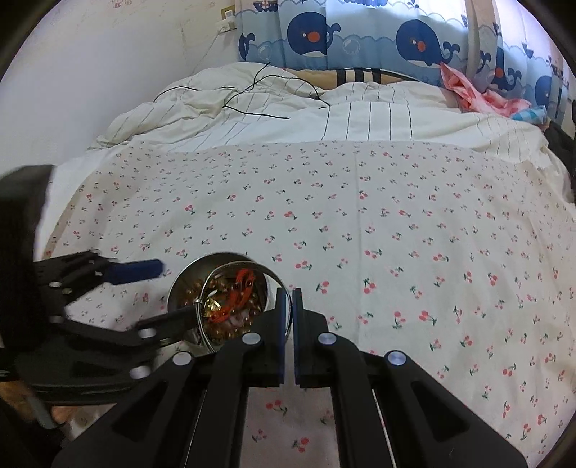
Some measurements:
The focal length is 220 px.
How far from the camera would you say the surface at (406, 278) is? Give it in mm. around 197 millimeters
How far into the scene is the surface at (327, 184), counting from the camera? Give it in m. around 0.335 meters
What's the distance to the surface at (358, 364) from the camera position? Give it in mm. around 63 millimeters
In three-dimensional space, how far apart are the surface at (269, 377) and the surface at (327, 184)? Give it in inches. around 12.1 inches
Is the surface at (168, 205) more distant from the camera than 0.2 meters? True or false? true
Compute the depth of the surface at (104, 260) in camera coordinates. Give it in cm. around 13.4 centimeters
